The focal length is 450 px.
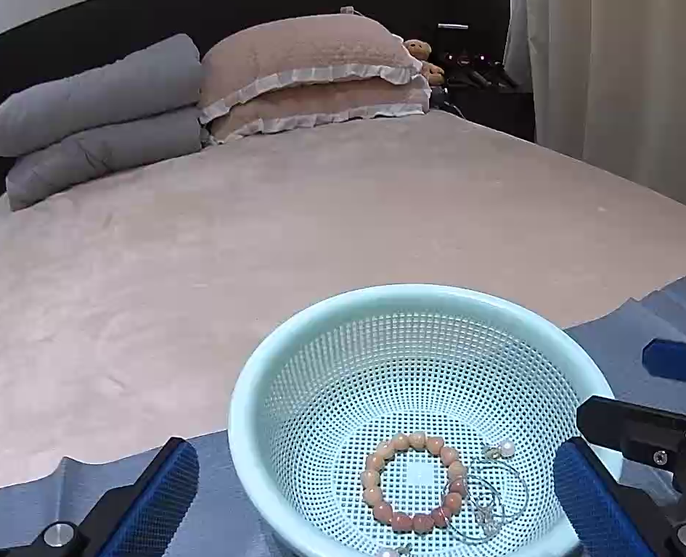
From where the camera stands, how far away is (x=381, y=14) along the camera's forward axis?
4.977 ft

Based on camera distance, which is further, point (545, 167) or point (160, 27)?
point (160, 27)

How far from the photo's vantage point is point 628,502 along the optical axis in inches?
2.75

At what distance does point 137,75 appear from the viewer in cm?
102.5

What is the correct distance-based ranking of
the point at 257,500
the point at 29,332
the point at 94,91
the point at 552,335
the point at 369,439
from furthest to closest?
the point at 94,91
the point at 29,332
the point at 369,439
the point at 552,335
the point at 257,500

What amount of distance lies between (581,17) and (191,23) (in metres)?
1.33

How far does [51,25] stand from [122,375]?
1501mm

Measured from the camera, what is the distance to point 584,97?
130.1cm

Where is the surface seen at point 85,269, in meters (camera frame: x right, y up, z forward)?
(-0.375, 0.020, 0.574)

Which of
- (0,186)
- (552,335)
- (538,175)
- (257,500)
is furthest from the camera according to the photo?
(0,186)

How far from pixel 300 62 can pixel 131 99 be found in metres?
0.48

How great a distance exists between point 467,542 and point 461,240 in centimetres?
38.2

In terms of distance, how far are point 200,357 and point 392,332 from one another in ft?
0.58

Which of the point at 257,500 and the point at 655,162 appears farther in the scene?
the point at 655,162

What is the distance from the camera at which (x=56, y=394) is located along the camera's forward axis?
348mm

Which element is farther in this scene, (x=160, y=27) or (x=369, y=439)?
(x=160, y=27)

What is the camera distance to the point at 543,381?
26.1 cm

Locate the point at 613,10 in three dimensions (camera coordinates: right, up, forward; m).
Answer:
(0.827, 0.880, 1.033)

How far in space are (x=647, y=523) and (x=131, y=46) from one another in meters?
1.69

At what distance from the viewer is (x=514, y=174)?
2.523 ft

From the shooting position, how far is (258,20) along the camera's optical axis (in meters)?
1.40

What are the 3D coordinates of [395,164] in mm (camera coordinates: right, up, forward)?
(98, 220, 841)

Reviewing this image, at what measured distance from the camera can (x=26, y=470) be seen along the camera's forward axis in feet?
0.89
